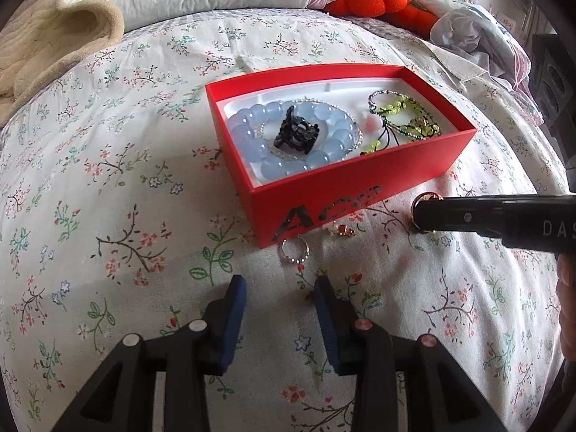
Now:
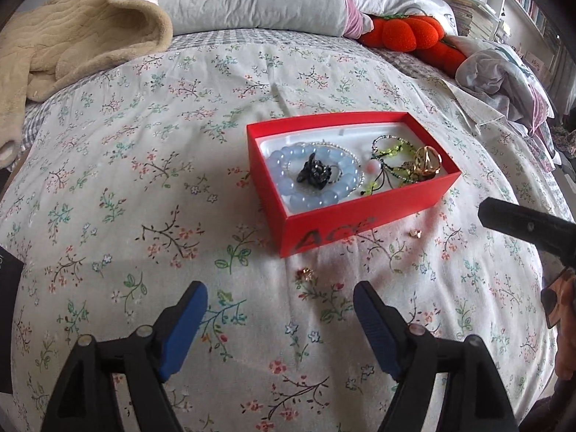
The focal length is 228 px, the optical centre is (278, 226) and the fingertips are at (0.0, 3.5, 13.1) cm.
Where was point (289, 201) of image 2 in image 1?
[260, 169]
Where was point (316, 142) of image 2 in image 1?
[297, 100]
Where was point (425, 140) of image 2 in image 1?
[427, 96]
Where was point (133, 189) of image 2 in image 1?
[86, 196]
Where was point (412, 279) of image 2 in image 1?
[436, 255]
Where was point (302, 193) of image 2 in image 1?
[279, 157]
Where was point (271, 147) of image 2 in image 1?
[237, 107]
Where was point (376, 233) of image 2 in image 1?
[388, 202]
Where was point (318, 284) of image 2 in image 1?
[329, 279]
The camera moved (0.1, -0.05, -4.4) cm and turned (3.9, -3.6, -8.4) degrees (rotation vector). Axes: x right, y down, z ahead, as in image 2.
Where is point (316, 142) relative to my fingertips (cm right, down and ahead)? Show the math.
In image 1: (297, 100)
Lens distortion: too large to triangulate
Estimated depth ≈ 18.7 cm
Right of the camera ≈ 3.3 cm
Down from the camera ≈ -7.3 cm
Offset = (right, down, depth) − fingertips = (3.3, -7.3, 18.7) − (0.0, 3.5, 13.1) = (3.3, -10.8, 5.6) cm
Between the fingers? no
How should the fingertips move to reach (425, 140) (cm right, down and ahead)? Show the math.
In image 1: (427, 96)
Lens distortion: too large to triangulate
Estimated depth ≈ 18.8 cm
Right of the camera ≈ 15.2 cm
Down from the camera ≈ -8.9 cm
Offset = (right, down, depth) − fingertips = (15.2, -8.9, 18.8) − (0.0, 3.5, 13.1) = (15.2, -12.4, 5.7) cm
Between the fingers? no
